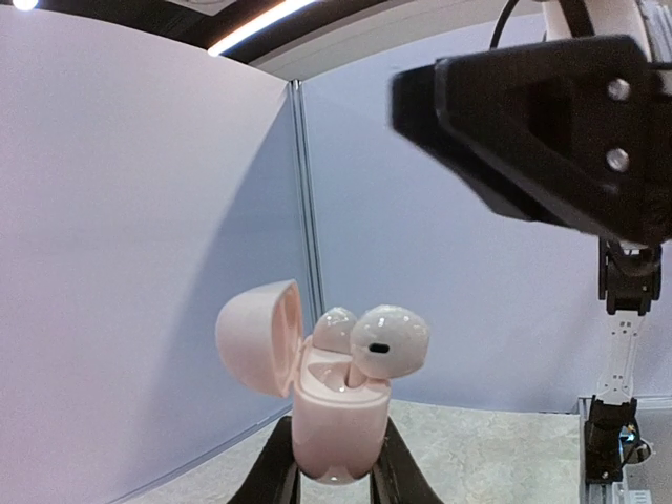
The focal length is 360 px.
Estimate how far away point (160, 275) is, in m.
0.66
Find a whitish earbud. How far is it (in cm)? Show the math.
Location: (391, 336)
Opposite edges: (350, 345), (426, 349)
Size in pixels = sqrt((426 - 350)^2 + (349 - 345)^2) = 76 px
Real size ≈ 1.8 cm
Depth = focal length * real size / size in pixels = 360 * 1.8 / 76 = 8.5 cm
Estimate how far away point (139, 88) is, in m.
0.61
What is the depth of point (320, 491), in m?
0.54
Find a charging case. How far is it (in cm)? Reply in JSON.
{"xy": [339, 422], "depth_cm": 6.8}
